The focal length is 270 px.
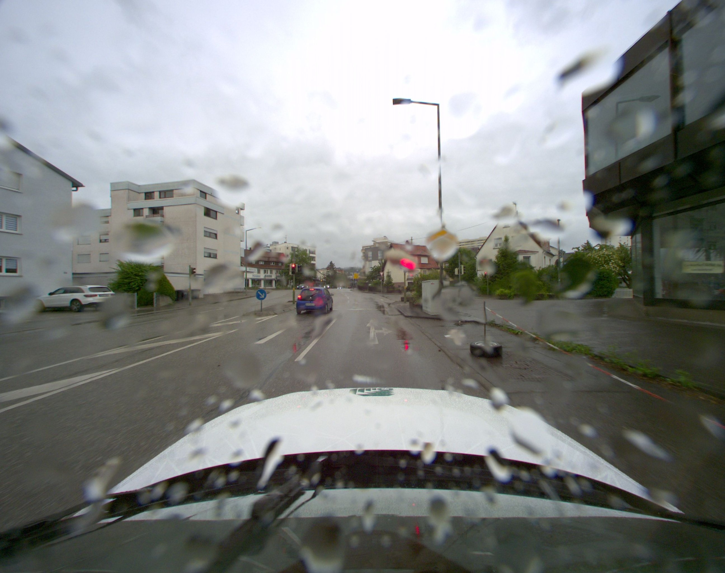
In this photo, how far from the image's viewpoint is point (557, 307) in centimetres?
1139

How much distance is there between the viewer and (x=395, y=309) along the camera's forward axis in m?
16.7

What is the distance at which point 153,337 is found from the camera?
8175 mm

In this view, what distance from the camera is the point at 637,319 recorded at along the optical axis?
7697 millimetres

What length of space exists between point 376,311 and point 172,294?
56.1 feet

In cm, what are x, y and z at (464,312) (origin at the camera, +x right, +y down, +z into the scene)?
(440, 123, 1235)

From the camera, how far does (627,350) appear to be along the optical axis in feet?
14.2

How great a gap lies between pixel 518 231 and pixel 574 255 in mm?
11535

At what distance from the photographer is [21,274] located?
56.4 ft

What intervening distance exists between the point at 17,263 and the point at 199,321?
15.8 m

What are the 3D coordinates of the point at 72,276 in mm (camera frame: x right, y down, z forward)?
(-21308, -635, 19548)

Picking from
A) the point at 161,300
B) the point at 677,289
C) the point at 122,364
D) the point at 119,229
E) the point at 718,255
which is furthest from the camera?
the point at 119,229

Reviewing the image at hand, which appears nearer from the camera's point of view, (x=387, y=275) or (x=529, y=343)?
(x=529, y=343)

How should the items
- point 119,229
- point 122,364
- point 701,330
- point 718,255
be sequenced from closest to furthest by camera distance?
1. point 122,364
2. point 701,330
3. point 718,255
4. point 119,229

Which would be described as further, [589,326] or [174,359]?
[589,326]

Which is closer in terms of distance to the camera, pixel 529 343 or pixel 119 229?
pixel 529 343

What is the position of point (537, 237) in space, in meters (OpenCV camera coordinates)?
(21.82, -5.96, 34.82)

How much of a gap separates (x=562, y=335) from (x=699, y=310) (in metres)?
3.71

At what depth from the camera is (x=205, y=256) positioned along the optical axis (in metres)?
36.6

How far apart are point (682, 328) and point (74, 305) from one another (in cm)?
2738

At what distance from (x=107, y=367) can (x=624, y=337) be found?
10.5m

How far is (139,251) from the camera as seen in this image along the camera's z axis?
36.7 m

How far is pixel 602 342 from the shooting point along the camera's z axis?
565 cm
